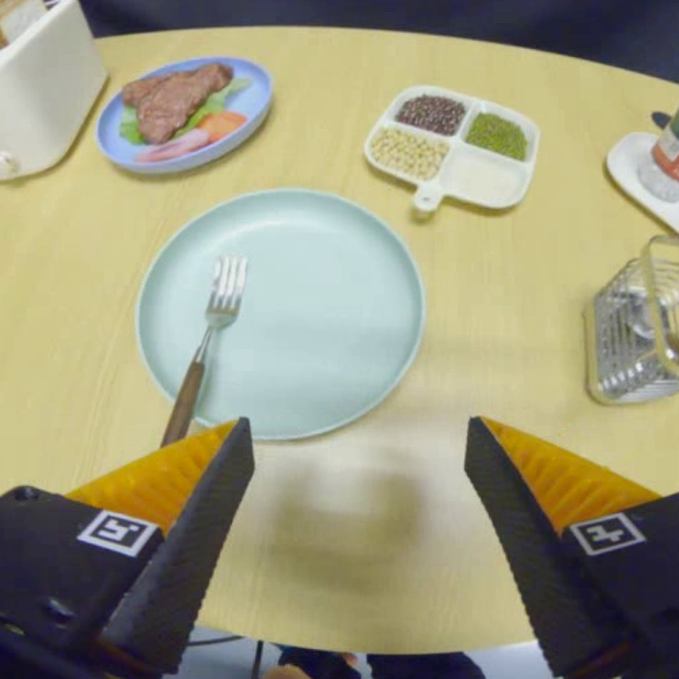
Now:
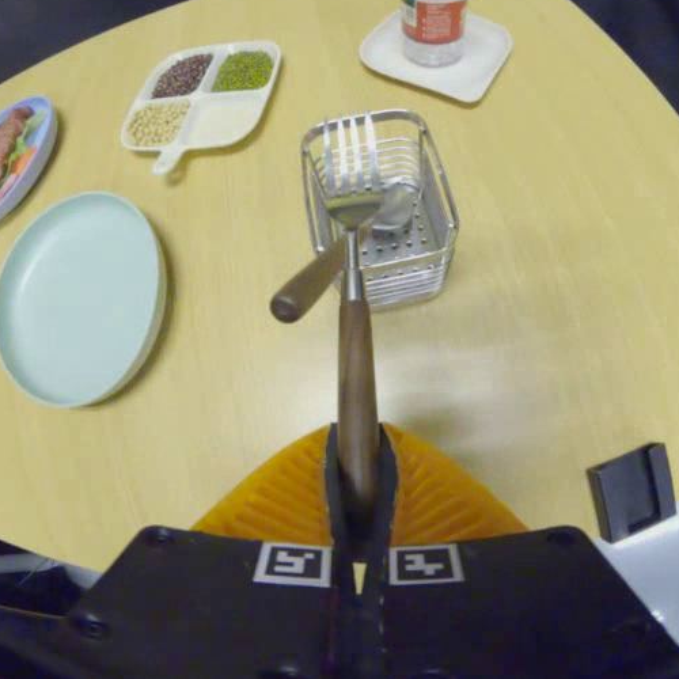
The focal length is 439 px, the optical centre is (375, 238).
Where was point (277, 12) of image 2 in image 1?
[518, 87]
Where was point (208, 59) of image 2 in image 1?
[460, 107]
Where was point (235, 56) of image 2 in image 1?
[488, 116]
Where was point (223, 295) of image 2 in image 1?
[468, 359]
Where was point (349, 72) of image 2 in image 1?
[593, 176]
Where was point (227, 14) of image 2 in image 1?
[465, 66]
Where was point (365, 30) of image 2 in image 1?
[608, 141]
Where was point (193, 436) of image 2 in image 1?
[387, 495]
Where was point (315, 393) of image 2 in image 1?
hidden
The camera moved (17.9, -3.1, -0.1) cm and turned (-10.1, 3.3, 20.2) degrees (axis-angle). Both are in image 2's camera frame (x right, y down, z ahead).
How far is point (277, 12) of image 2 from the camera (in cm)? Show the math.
Match in image 1: (518, 87)
Lens distortion: too large to triangulate
Depth ≈ 47.0 cm
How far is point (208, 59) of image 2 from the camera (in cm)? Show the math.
Match in image 1: (460, 107)
Lens distortion: too large to triangulate
Depth ≈ 42.2 cm
